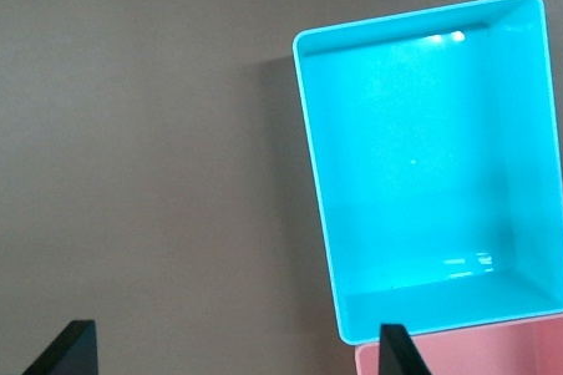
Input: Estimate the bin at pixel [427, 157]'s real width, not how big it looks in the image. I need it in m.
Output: 0.254 metres
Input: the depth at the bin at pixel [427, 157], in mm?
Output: 565 millimetres
